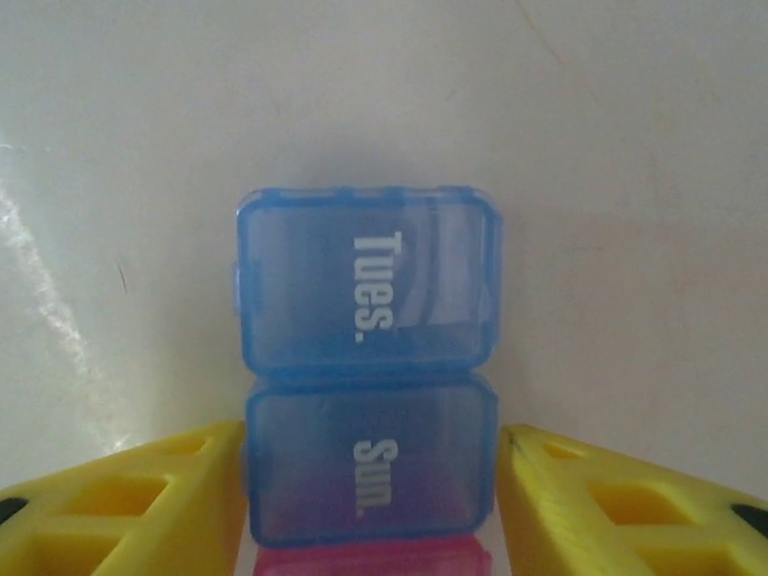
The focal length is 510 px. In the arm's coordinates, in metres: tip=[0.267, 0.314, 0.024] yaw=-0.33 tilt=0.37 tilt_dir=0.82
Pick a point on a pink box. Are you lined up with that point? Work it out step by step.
Pink box: at (367, 558)
Going straight down, the gripper lands at: (374, 446)
Offset right in the picture ≈ -0.002 m
Offset up in the picture ≈ -0.015 m
Picture right, in the arm's axes = (cos(yaw), sin(yaw)) = (cos(-0.33), sin(-0.33)) = (0.946, -0.324)
Picture up, in the arm's axes = (-sin(yaw), cos(yaw)) = (0.324, 0.946)
Move = offset right × picture right + offset up × picture up = -0.002 × (0.946, -0.324) + (-0.015) × (0.324, 0.946) = (-0.007, -0.014) m
New position = tip + move = (0.267, 0.314) + (-0.007, -0.014) = (0.260, 0.300) m
Length of the move = √((-0.007)² + (-0.014)²) = 0.016 m
Lined up (within 0.02 m)? 0.016 < 0.02, so yes
